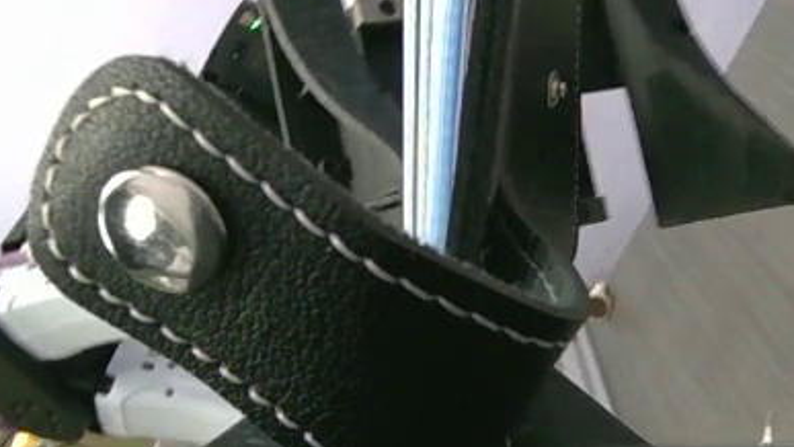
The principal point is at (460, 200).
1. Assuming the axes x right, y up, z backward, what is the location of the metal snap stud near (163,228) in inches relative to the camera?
(-0.9, -0.1, -2.7)
